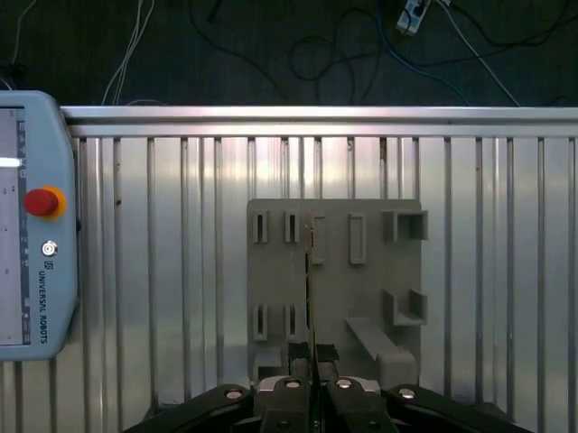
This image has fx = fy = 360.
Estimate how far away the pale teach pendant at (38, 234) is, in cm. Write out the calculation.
Actual size ≈ 29.1 cm
Edges: (38, 92), (38, 359)
Apparent size = 359 - 92 = 267 px
Distance from the camera = focal length · actual size / apparent size = 360 · 29.1 / 267 = 39.2 cm
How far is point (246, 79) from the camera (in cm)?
124.9
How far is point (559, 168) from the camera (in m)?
0.437
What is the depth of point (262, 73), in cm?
124.9
